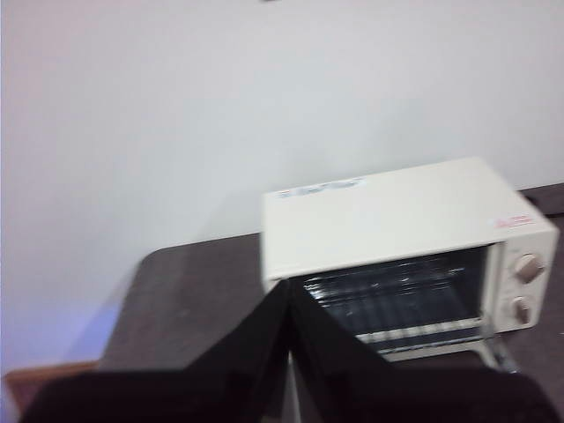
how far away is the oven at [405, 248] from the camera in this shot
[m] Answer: 0.494
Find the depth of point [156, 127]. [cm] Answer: 80.1
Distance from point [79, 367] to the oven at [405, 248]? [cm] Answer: 110.2
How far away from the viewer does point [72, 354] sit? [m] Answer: 1.138
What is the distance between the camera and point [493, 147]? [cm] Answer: 85.7
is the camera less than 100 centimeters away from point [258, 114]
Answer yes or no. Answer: yes
